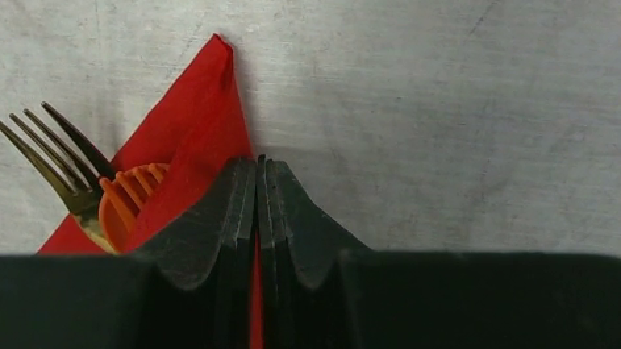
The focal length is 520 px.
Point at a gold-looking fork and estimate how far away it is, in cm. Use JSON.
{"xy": [78, 188], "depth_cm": 16.5}
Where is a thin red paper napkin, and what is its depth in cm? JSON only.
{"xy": [191, 132], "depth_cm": 15.7}
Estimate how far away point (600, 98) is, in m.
0.135
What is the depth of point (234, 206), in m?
0.103
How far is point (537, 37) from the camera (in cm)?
13.5
